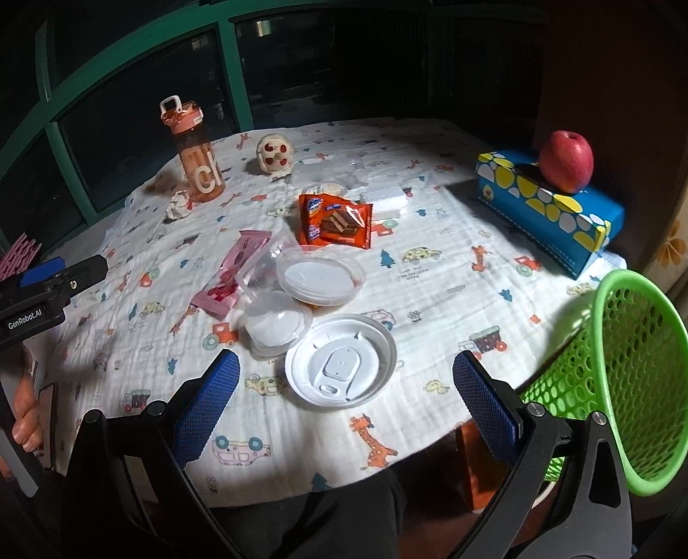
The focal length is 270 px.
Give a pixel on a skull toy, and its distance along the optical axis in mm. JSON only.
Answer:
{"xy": [275, 153], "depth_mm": 481}

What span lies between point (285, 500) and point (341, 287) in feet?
0.714

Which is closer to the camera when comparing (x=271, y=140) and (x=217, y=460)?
(x=217, y=460)

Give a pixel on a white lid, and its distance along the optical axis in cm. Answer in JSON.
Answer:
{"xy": [342, 372], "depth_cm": 22.0}

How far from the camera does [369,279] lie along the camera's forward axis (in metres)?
0.299

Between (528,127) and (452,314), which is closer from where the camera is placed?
(452,314)

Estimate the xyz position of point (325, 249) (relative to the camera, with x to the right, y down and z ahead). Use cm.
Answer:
(-2.6, -3.6, 33.9)

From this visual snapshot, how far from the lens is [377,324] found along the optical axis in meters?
0.238

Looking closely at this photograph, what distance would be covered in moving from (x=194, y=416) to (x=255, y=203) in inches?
16.86

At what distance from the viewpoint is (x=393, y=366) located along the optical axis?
0.667 feet

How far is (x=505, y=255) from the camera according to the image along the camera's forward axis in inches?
11.81

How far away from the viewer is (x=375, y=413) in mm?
193

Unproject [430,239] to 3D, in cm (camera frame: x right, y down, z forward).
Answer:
(11.0, -5.0, 33.5)

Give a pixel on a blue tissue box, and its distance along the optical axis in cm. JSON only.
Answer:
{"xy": [551, 211], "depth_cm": 25.2}

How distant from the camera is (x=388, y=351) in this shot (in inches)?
8.63

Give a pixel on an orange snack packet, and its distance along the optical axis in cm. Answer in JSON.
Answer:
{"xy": [336, 219], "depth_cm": 34.0}

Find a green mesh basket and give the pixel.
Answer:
(619,387)

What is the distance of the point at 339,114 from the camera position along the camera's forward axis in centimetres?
68.0

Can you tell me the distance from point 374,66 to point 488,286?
0.712 meters

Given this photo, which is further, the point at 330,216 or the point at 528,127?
the point at 528,127

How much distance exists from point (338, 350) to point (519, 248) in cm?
27.4

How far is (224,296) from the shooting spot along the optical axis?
27.4 centimetres

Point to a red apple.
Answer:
(566, 161)
